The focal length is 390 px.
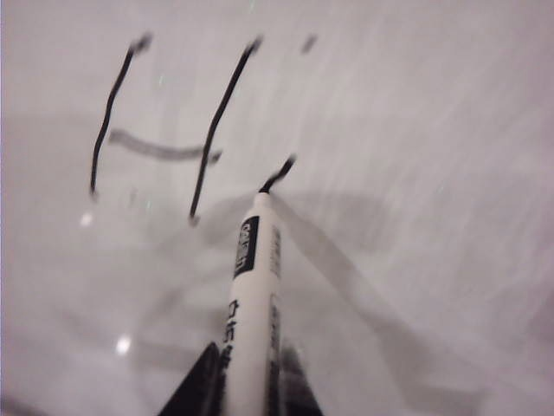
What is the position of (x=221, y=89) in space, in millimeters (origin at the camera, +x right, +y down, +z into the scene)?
(-24, -46, 155)

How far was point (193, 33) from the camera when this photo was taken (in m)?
0.148

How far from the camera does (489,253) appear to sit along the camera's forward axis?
6.17 inches

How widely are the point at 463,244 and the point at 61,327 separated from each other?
0.227 meters

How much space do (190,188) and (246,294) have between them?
79 millimetres

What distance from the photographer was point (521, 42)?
4.98 inches

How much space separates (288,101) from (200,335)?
13.4 cm

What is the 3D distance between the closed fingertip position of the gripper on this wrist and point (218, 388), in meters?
0.013

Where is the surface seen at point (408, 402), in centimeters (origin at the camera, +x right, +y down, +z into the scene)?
(6.3, 9.8, 19.8)

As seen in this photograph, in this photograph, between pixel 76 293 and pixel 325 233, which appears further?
pixel 76 293

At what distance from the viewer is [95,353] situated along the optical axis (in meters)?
0.240

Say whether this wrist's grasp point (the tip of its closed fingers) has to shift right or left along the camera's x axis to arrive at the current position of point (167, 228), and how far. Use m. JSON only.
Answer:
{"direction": "left", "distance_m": 0.046}

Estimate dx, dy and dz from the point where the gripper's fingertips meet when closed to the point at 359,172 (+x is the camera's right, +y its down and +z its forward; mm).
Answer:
(40, -51, 60)

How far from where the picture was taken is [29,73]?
17.0 centimetres

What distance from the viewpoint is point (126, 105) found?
166mm

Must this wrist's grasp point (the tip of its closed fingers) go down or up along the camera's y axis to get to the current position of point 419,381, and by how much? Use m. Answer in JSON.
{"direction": "down", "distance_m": 0.047}

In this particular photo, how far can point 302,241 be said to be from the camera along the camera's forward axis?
0.174m

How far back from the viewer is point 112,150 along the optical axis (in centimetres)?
17.7

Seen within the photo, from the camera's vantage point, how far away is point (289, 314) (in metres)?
0.193

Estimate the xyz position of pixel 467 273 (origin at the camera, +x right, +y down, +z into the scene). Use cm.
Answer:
(7.6, 2.7, 16.2)

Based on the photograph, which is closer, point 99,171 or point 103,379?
point 99,171

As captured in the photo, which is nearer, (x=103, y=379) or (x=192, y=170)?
(x=192, y=170)

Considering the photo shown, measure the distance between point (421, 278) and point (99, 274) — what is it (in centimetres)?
16.2

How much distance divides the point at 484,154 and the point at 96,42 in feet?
0.509

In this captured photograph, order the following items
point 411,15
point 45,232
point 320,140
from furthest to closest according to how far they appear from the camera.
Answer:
point 45,232 → point 320,140 → point 411,15

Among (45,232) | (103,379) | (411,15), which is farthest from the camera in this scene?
(103,379)

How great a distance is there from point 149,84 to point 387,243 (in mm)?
118
